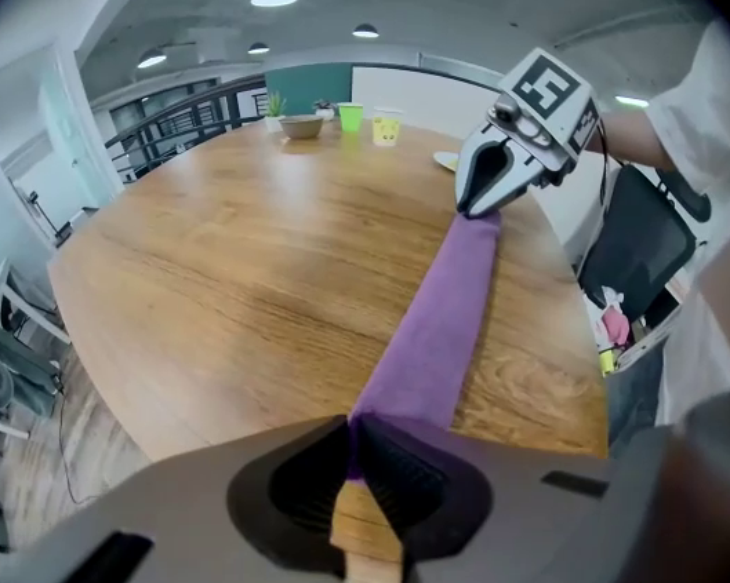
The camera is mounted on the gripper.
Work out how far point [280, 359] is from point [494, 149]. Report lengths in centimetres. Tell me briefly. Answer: 30.9 centimetres or so.
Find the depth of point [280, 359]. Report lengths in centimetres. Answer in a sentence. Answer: The camera is 12.5 centimetres from point [280, 359].
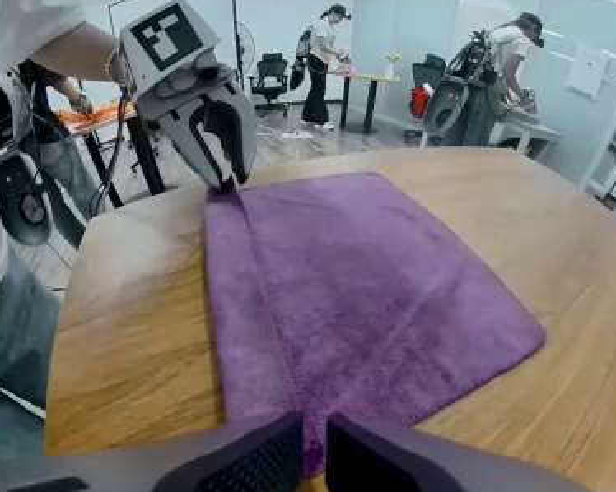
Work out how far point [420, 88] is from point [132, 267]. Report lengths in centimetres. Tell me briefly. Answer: 367.2 centimetres or so.
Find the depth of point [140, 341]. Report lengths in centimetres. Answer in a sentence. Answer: The camera is 14.9 centimetres from point [140, 341].
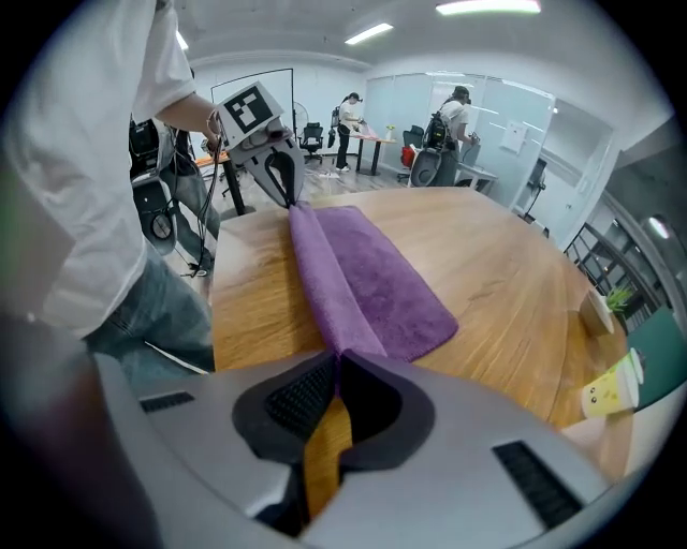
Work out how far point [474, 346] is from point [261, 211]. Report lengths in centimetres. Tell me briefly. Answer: 41.7 centimetres or so.
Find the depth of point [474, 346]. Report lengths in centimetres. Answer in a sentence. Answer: The camera is 13.5 centimetres from point [474, 346].
